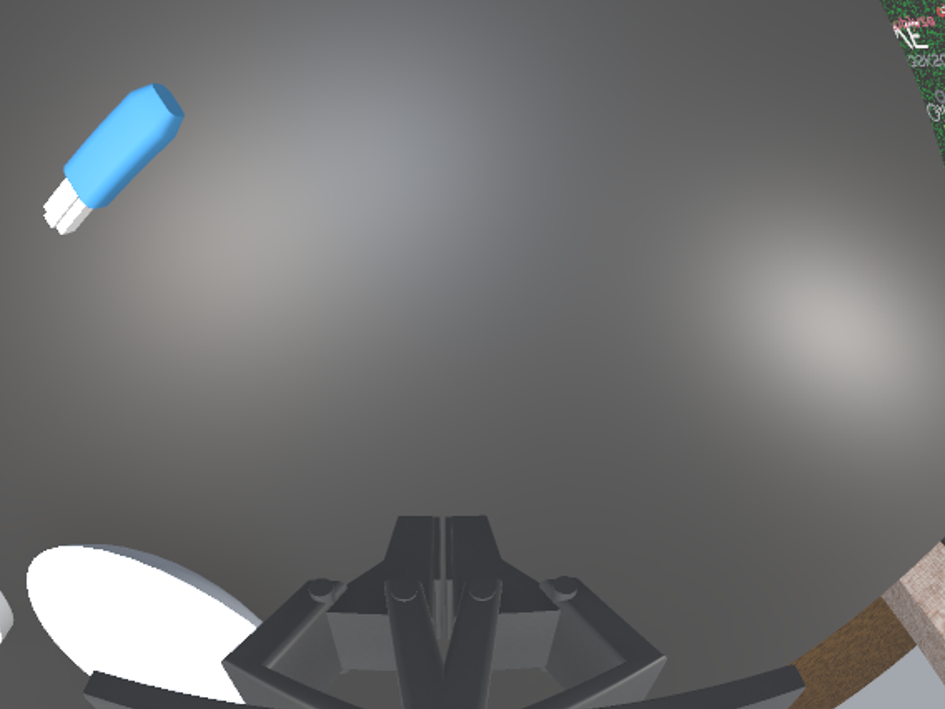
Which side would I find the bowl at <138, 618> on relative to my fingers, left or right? left
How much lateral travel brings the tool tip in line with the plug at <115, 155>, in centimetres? left by 8.5 cm
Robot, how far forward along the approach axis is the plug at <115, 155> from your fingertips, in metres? 0.035 m
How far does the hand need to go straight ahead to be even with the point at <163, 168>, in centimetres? 4.8 cm
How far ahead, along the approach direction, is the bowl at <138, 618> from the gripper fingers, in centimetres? 4.1 cm
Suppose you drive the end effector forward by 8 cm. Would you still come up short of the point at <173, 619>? no
